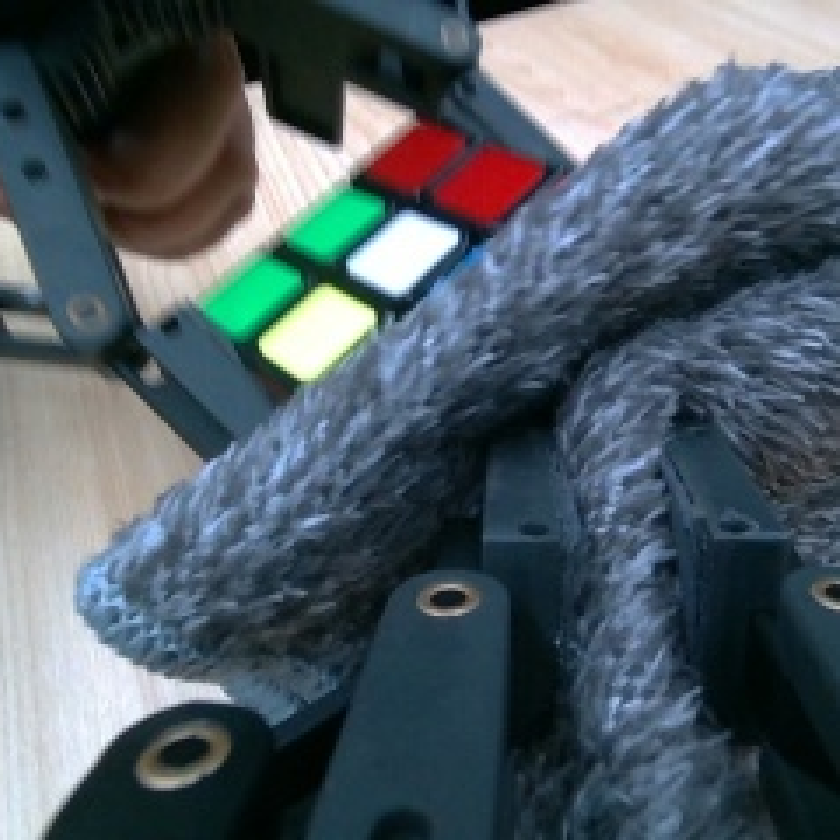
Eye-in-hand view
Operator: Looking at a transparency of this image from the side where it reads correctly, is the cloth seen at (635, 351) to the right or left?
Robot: right
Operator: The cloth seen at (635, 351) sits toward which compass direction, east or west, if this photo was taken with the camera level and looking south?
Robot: west
